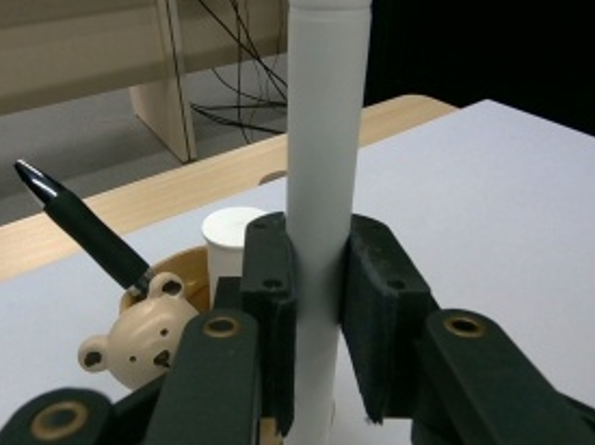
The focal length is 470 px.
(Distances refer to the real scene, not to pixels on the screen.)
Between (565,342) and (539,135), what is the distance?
0.255m

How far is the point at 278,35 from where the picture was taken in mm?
1722

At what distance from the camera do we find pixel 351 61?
0.076m

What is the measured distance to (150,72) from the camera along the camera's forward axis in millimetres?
1544

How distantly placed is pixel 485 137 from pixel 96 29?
52.31 inches

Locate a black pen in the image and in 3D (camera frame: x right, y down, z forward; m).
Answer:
[81, 230], at (-0.071, 0.002, 0.150)

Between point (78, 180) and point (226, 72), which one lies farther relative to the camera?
point (226, 72)

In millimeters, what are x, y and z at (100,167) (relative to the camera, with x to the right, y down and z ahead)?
(-782, -219, 1823)

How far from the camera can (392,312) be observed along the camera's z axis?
74 mm

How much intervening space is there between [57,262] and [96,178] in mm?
1591

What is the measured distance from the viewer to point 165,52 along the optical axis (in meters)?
1.531

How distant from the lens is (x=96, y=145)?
77.49 inches

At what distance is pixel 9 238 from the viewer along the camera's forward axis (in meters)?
0.350

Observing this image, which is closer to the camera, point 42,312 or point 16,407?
point 16,407

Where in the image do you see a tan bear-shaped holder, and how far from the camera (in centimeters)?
[141,335], 12.2 centimeters

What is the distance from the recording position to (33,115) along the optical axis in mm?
2225

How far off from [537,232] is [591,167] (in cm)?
11.7

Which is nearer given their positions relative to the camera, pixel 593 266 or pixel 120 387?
pixel 120 387

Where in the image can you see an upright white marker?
[325,156]

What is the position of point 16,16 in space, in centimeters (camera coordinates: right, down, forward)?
(-78.4, -57.6, 125.9)
